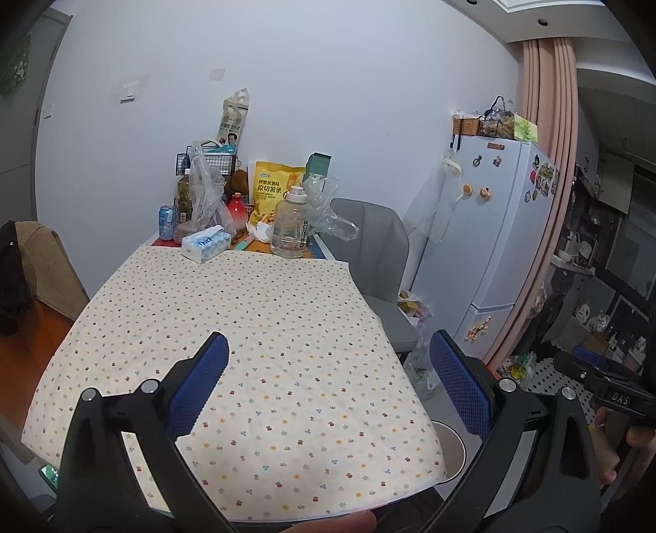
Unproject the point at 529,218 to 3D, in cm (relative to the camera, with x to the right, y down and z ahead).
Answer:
(100.1, -22.2, 93.8)

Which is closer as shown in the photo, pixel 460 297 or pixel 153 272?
pixel 153 272

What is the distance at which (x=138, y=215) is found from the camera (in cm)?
101.1

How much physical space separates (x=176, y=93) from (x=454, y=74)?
5.048ft

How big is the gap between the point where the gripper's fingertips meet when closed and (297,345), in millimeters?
354

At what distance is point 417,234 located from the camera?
1466 mm

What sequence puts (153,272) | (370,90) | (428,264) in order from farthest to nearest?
(428,264) > (370,90) > (153,272)

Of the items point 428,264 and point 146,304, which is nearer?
point 146,304

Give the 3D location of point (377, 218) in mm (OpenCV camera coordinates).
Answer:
(258, -231, 1272)

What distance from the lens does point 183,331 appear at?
40.7 centimetres

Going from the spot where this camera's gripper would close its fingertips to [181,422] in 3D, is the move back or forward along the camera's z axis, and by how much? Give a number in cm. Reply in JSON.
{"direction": "back", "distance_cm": 6.9}

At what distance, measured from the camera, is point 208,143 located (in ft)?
3.049

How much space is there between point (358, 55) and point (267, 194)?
0.873 metres

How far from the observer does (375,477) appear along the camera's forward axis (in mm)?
236

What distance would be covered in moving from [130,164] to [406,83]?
4.911ft

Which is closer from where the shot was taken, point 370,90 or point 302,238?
point 302,238

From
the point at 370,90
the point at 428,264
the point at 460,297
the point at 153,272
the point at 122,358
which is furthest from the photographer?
the point at 428,264

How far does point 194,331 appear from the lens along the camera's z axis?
0.415 metres

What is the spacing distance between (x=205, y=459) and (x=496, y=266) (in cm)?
124.5

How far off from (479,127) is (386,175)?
0.622 meters

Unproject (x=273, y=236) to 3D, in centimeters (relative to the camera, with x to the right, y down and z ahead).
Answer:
(-17.6, -8.6, 80.3)

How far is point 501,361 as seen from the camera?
1300 millimetres

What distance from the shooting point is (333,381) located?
392 mm

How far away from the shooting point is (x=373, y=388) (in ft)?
1.282

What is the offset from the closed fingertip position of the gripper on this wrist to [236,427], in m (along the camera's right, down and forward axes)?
(-0.123, 0.187, 0.142)

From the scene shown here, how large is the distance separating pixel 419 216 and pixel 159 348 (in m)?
1.382

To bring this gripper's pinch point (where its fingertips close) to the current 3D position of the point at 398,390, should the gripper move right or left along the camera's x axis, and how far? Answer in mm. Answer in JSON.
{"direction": "right", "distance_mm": 125}
